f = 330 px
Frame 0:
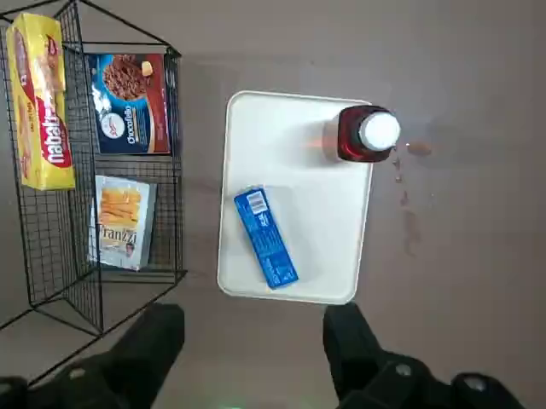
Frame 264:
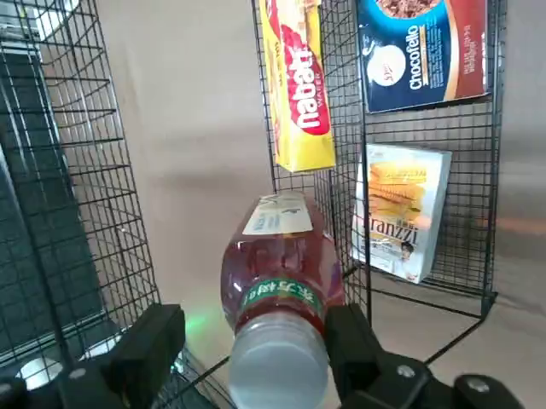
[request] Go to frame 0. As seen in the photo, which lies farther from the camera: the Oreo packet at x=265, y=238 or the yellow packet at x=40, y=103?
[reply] The Oreo packet, by depth.
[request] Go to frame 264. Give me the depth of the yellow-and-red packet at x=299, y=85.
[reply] About 0.240m.
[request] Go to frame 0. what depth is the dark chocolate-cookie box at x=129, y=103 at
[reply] It's 0.528m away.
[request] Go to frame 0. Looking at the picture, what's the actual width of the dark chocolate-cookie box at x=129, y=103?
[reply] About 0.120m.
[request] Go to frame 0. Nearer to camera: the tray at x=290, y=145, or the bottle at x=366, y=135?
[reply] The bottle is closer to the camera.
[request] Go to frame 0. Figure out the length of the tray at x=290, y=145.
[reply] Probably 0.381m.
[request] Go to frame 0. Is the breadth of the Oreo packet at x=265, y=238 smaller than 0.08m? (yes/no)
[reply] yes
